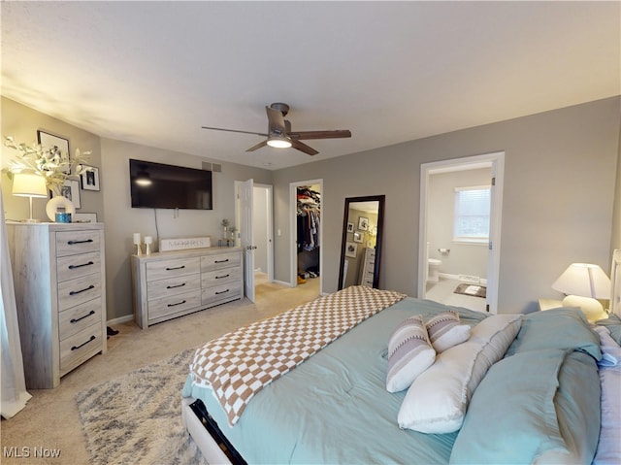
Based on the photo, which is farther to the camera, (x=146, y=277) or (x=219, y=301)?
(x=219, y=301)

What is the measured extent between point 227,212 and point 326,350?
354 centimetres

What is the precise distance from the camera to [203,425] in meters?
1.34

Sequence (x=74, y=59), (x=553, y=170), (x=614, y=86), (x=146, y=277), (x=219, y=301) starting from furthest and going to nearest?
(x=219, y=301), (x=146, y=277), (x=553, y=170), (x=614, y=86), (x=74, y=59)

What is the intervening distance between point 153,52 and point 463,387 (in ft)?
7.73

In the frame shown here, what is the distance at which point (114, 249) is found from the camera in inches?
127

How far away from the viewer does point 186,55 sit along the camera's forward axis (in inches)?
60.9

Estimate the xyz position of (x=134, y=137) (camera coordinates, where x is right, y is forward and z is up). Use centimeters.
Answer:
(-222, 308, 120)

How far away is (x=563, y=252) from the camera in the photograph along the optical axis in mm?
2350

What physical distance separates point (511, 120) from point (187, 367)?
4.04 meters

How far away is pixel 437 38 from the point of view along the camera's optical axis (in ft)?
4.60

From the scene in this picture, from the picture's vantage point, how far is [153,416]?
1667 millimetres

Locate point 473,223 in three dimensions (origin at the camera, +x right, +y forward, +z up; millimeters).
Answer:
(3441, 5137, 184)

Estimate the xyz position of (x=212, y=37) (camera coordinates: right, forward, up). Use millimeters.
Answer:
(-562, 1394, 1114)

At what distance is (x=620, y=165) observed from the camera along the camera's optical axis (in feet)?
6.81

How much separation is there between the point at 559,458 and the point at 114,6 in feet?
7.67

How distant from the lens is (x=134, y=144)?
3324 millimetres

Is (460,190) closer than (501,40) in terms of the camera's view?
No

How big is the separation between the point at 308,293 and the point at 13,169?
12.6ft

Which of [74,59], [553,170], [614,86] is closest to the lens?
[74,59]

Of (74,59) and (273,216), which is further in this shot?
(273,216)

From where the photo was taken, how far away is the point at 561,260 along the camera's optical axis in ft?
7.75

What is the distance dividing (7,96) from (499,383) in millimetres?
3792
